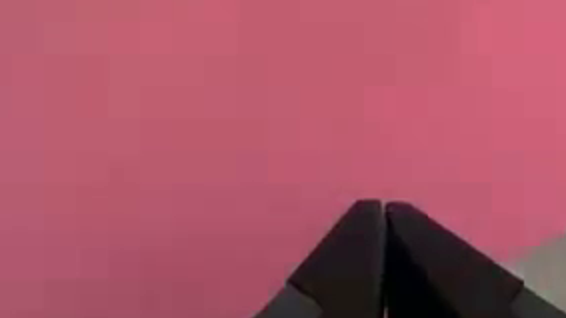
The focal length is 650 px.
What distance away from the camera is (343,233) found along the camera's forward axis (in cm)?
9.0

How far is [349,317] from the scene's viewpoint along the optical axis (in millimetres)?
66

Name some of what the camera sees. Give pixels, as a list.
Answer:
- red sheet (93, 5)

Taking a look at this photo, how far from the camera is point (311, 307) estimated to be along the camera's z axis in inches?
2.72

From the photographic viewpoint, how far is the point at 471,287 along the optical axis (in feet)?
0.239

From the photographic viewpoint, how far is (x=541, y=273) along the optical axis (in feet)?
0.411

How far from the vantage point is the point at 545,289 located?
124mm

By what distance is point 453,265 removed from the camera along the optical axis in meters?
0.079

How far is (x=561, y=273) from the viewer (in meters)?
0.126
